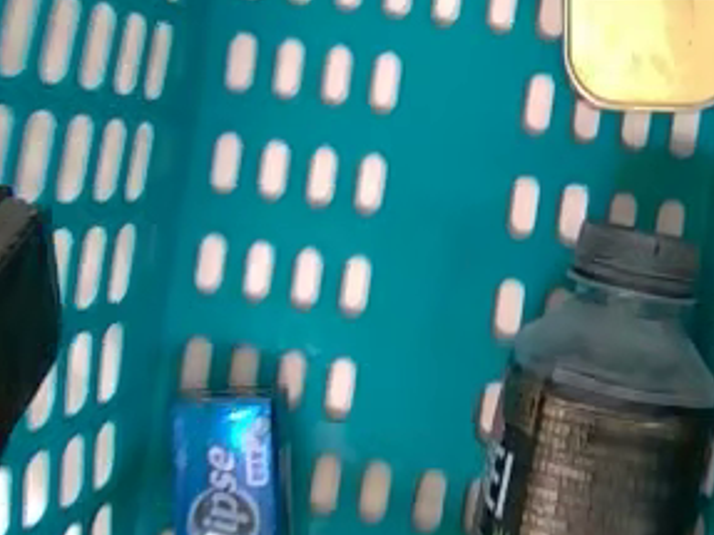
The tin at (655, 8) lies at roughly 29 cm from the camera.
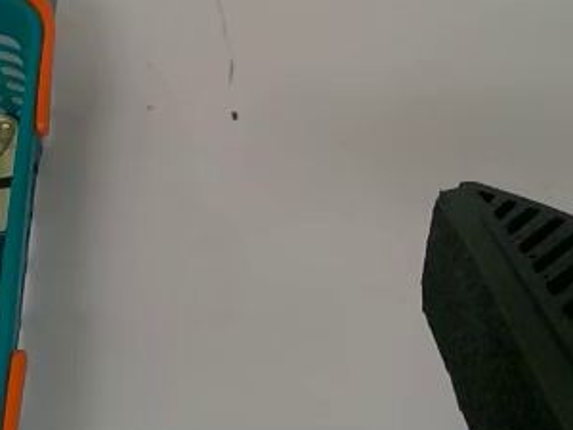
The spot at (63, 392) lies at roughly 42 cm from the camera.
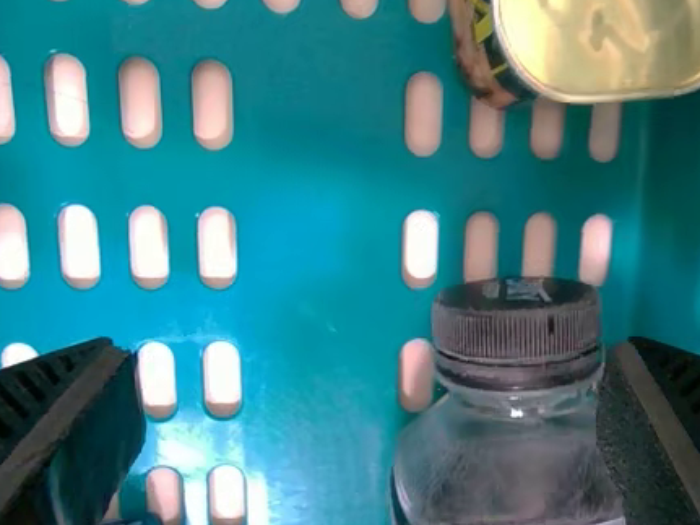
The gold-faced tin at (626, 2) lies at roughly 13 cm from the camera.
